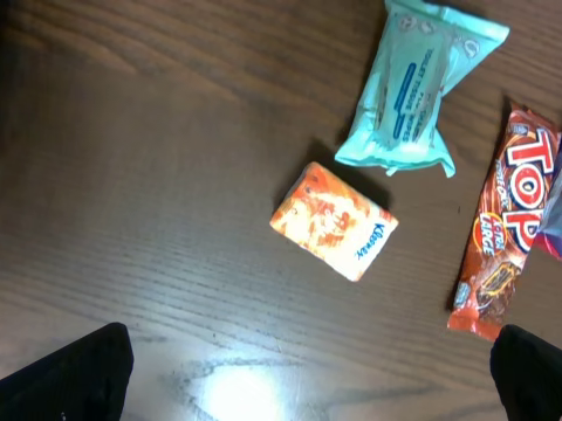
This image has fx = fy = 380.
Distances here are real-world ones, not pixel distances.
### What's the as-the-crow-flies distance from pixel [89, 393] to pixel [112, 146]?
22.0 centimeters

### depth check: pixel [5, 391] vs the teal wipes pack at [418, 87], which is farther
the teal wipes pack at [418, 87]

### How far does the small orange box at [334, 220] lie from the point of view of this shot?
25.4 centimeters

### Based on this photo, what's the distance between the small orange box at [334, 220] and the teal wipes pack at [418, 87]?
10.2 centimeters

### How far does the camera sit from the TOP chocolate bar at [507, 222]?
27.4 centimeters

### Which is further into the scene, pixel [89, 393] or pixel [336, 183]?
pixel [336, 183]

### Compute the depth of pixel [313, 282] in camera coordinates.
29.0 centimeters

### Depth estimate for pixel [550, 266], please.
29.6 centimeters

